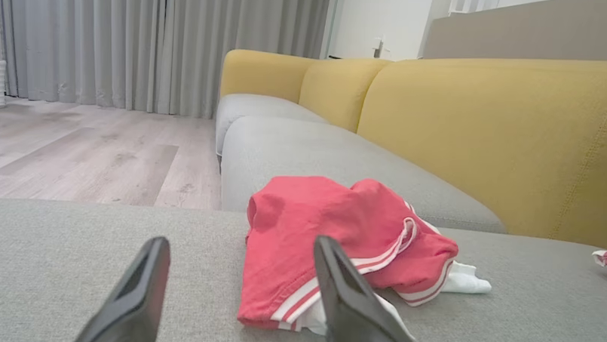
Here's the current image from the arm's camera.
- viewer distance to the surface at (499, 292) (cm): 38.7
- closer to camera (the surface at (347, 305) vs the surface at (218, 14)): surface at (347, 305)
- the surface at (435, 164) z distance from camera (cm): 119.6
